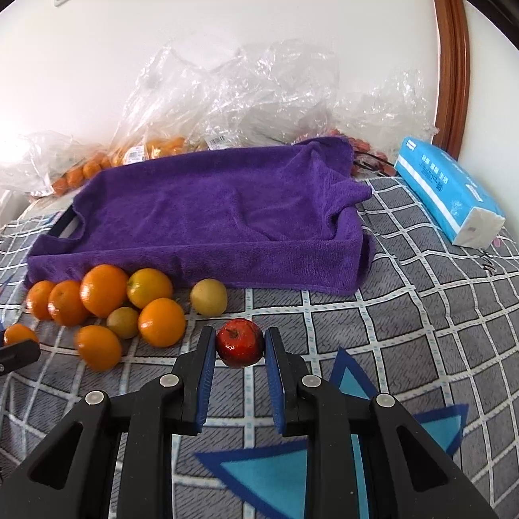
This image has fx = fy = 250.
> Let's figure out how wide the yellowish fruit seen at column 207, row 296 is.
2.6cm
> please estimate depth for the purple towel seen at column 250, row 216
24.3cm
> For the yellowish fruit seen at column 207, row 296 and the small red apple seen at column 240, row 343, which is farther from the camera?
the yellowish fruit
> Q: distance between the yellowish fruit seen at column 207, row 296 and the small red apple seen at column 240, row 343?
6.6cm
